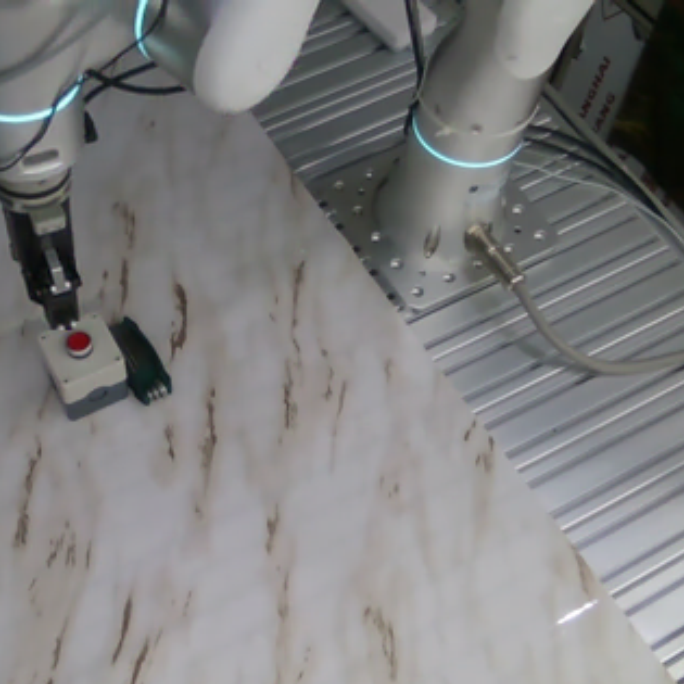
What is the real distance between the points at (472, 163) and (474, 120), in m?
0.064
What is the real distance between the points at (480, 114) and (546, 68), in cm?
7.4
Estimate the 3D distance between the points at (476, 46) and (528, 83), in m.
0.072
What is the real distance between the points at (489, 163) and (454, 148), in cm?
4.6
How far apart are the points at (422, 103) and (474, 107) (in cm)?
7.4
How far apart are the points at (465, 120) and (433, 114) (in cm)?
4.0
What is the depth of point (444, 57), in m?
1.014
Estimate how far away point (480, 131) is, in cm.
104.5
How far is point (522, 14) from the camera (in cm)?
89.3
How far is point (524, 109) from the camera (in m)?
1.033
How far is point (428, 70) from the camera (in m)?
1.050
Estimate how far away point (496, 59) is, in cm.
96.1
